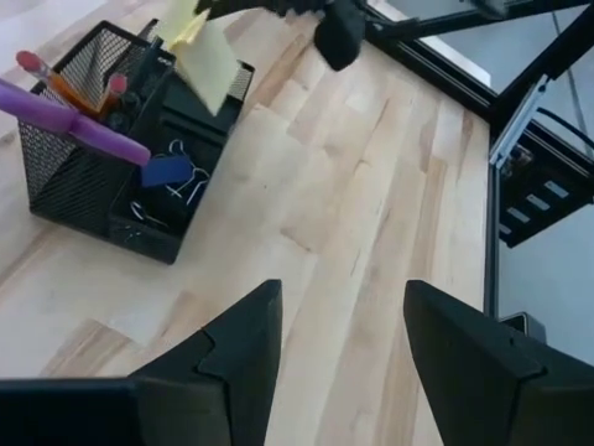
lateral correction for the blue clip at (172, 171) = Left
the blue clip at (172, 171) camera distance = 31.6 cm
